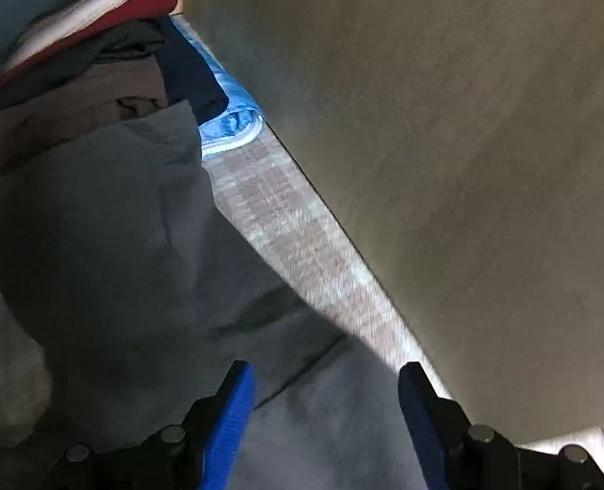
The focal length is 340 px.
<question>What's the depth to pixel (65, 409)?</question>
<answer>0.128 m</answer>
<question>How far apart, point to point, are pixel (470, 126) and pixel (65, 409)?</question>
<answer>0.219 m</answer>
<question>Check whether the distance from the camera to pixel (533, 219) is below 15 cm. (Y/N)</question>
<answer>Y</answer>
